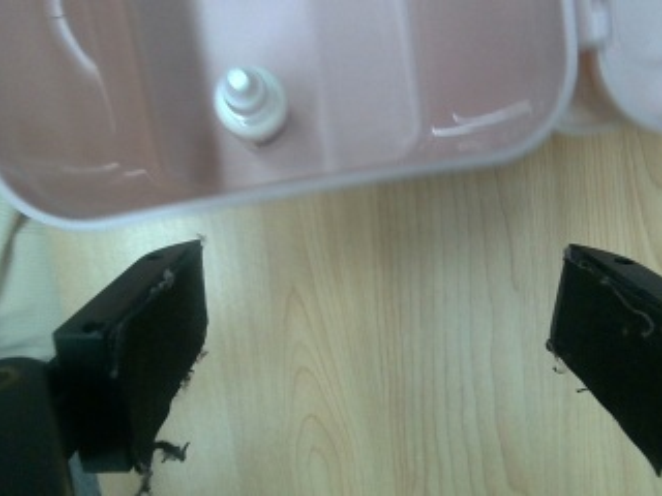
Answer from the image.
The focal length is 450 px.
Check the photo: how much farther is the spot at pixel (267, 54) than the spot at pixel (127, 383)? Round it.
16 cm.

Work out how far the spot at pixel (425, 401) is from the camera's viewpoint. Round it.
27 cm.

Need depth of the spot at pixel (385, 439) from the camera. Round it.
27 cm.

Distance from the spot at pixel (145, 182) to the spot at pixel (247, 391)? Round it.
13 cm.

